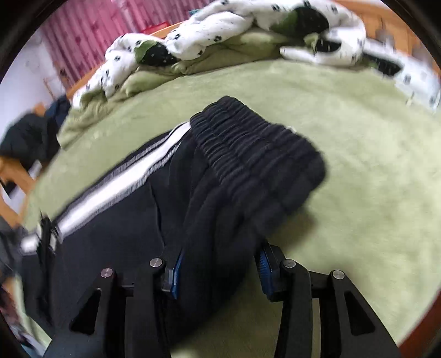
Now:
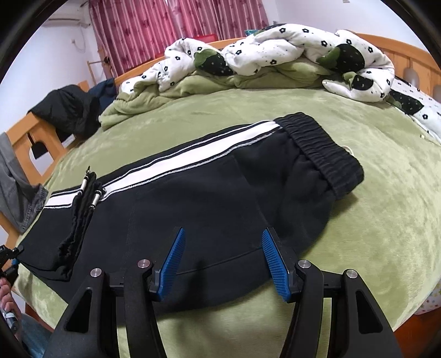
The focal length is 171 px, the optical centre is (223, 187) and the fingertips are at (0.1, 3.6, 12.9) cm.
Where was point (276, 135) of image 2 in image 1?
[183, 145]
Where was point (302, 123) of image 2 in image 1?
[216, 112]
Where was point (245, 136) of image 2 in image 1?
[160, 153]
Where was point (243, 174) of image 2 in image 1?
[156, 205]
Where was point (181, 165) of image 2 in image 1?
[106, 201]
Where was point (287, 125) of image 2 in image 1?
[195, 125]
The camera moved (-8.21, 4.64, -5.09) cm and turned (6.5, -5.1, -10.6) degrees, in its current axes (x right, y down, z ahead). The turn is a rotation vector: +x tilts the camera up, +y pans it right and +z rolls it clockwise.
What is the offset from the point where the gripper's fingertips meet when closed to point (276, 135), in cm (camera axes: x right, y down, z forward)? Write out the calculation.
Match in image 1: (183, 145)
Lens distortion: small
With the camera's turn undone = (183, 145) rotated by (-6.5, 5.1, 10.6) degrees = (206, 160)
Shift in x = 206 − 276 = -70 px
Pixels from centre = 206 − 223 = -17 px
Depth = (focal length × move right − pixels from centre × move ahead) / shift = (171 × (-8.21) − (-17) × (-5.09)) / (-70) = (-1403.91 − 86.53) / (-70) = -1490.44 / (-70) = 21.3 cm
Right of the camera ≈ 7.1 cm
Down from the camera ≈ -7.0 cm
Offset = (right, down, depth) − fingertips = (7.1, -7.0, 21.3) − (0.1, 3.6, 12.9) = (7.0, -10.6, 8.4) cm
Is that point where the fingertips would close? no
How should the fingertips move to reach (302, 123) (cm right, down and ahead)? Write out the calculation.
Match in image 1: (216, 112)
Lens distortion: too large to triangulate
Depth ≈ 19.9 cm
Right of the camera ≈ 10.6 cm
Down from the camera ≈ -8.6 cm
Offset = (right, down, depth) − fingertips = (10.6, -8.6, 19.9) − (0.1, 3.6, 12.9) = (10.5, -12.2, 7.0) cm
Is that point where the fingertips would close? no
